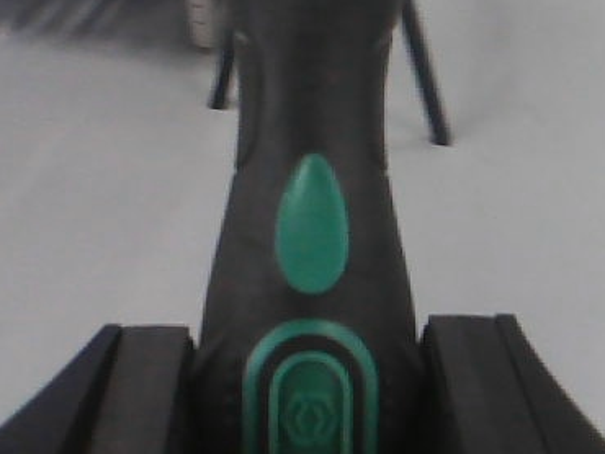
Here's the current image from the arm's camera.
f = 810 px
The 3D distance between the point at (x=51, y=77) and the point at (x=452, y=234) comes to 107 cm.
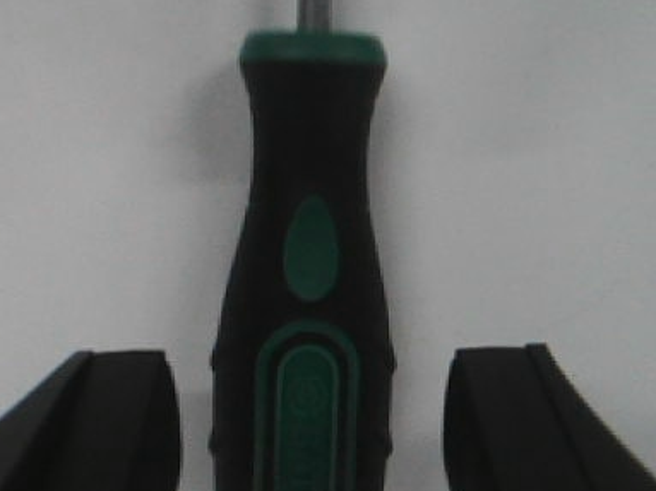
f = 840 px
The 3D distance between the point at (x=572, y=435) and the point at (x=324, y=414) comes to 6 cm.
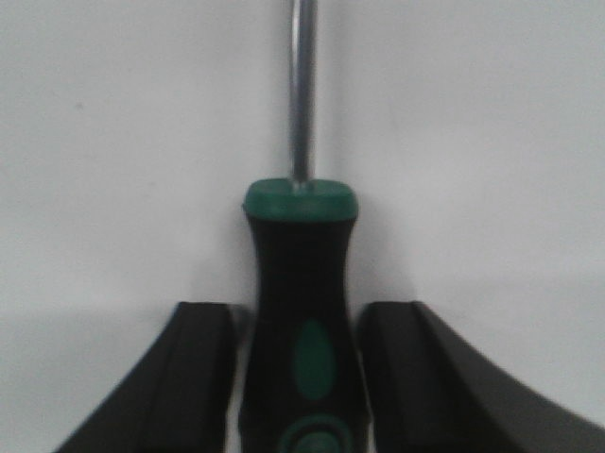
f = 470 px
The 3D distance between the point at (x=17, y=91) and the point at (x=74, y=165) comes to 2 cm.
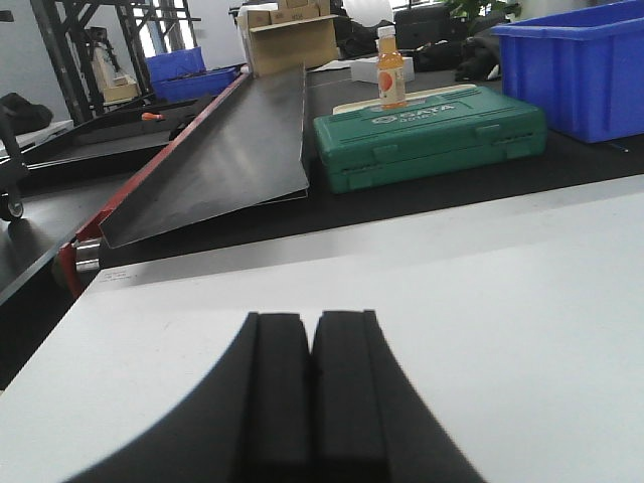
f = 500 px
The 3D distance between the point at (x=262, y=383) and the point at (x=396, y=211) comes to 69 cm.
